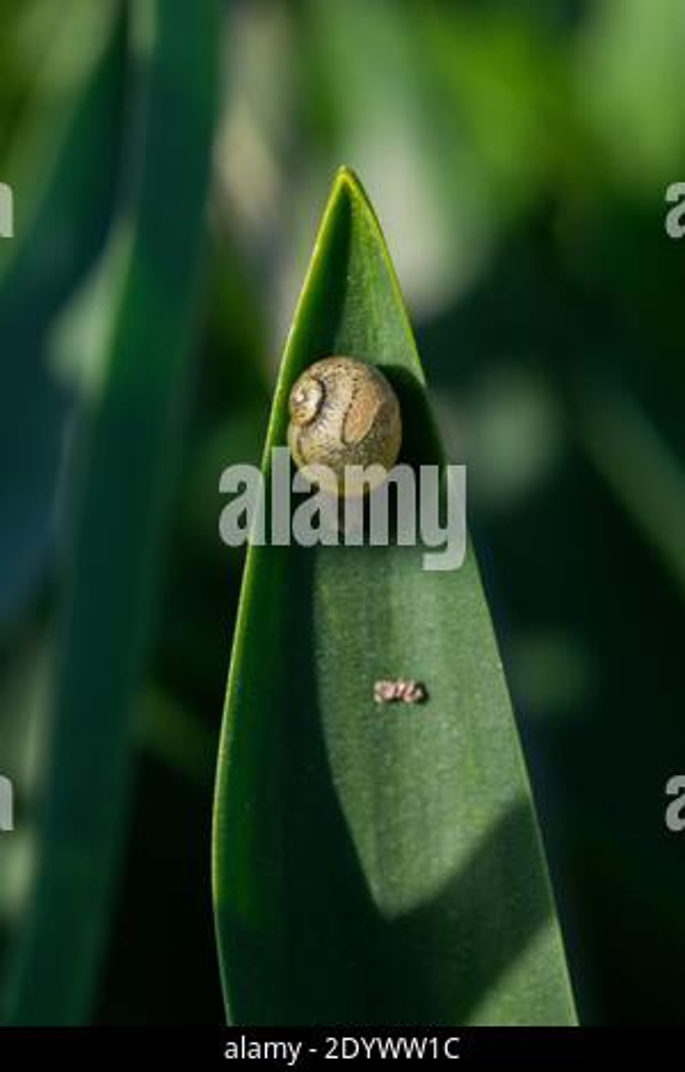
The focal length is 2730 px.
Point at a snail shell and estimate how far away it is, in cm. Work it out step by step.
Position in the image: (343, 420)
Endpoints: (341, 491), (343, 359)
Apparent span = √((343 - 341)² + (491 - 359)²) = 132 px
Real span ≈ 1.2 cm
Distance = focal length · real span / apparent span = 2730 · 1.2 / 132 = 24.8 cm
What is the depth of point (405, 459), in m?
0.239
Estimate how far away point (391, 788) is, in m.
0.237
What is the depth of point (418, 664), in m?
0.233
